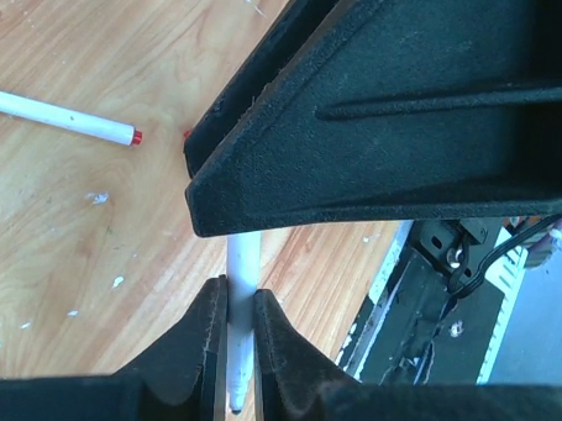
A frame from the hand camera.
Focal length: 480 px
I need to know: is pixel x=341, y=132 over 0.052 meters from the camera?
Yes.
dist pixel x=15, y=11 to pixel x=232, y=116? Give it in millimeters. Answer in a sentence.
The estimated distance from pixel x=232, y=116 to pixel x=15, y=11 is 168 millimeters.
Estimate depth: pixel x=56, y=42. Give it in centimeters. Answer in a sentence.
Pixel x=56, y=42 sits 23.8 centimeters from the camera.
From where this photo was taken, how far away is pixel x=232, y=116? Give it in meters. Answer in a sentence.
Measured from the camera, pixel x=232, y=116 is 0.132 meters away.
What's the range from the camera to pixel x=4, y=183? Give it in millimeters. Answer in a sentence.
Pixel x=4, y=183 appears at a camera distance of 214 millimeters.
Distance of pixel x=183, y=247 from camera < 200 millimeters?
No.
